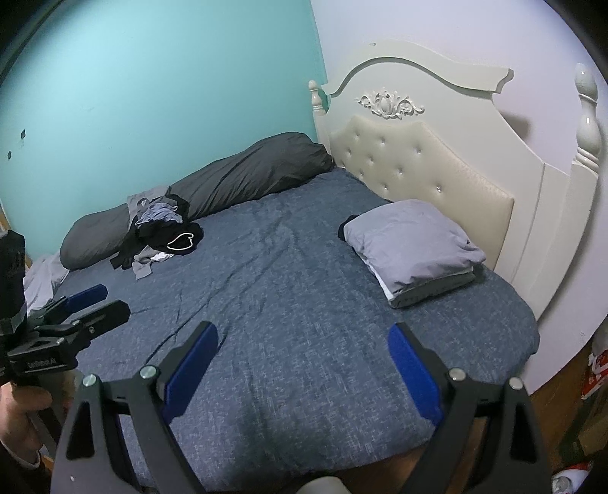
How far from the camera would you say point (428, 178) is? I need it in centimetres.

That's 61.9 centimetres.

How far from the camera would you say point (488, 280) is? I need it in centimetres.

That's 43.8 centimetres.

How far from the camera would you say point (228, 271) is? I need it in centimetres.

That's 73.3 centimetres.

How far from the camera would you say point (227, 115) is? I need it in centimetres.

That's 108.6 centimetres.

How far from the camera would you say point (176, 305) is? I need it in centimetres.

That's 64.6 centimetres.

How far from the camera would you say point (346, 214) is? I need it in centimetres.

That's 87.1 centimetres.

